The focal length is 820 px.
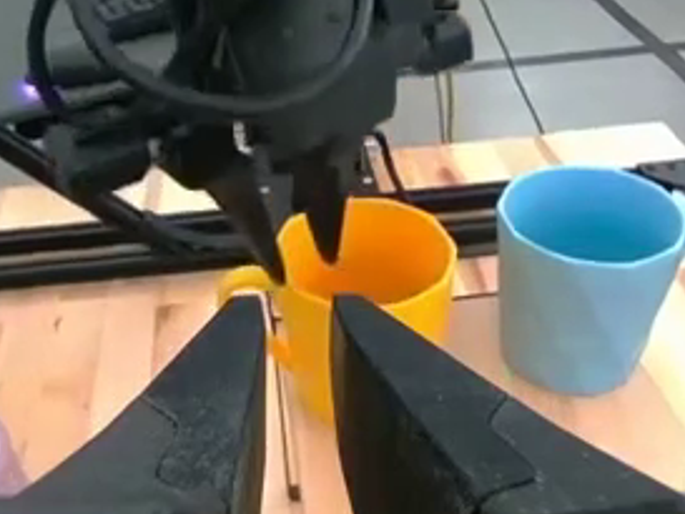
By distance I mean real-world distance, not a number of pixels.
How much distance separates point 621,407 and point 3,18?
3.343 feet

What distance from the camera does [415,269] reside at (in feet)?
1.452

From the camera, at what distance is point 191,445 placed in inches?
2.58

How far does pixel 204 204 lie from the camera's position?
84.9 cm

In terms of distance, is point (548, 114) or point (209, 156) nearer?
point (209, 156)

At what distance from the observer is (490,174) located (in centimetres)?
88.1

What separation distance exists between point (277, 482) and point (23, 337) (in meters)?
0.278

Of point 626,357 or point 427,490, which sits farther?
point 626,357

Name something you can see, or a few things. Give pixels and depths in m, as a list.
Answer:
- orange mug [382,267]: 0.452 m
- blue mug [585,274]: 0.401 m

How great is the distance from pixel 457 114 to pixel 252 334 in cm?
262.7

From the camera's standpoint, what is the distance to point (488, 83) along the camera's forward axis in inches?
110.95

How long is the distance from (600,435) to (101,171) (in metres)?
0.292

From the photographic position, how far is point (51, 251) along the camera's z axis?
77.8 centimetres

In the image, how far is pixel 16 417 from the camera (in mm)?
631

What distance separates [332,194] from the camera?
1.184ft

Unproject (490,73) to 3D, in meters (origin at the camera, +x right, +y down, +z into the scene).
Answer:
(0.504, -0.640, 2.868)

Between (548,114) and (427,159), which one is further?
(548,114)

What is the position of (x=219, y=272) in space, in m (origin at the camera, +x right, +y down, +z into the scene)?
(-0.119, 0.014, 0.770)
